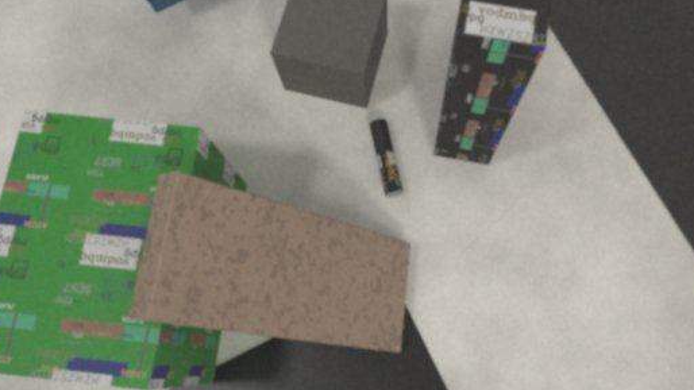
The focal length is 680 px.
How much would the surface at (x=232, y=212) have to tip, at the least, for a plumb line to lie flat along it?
41°.
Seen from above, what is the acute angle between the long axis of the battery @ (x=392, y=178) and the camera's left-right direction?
79°.
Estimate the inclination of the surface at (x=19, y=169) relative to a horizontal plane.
0°.
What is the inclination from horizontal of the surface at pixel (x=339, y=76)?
90°.
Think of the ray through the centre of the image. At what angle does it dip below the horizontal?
76°.
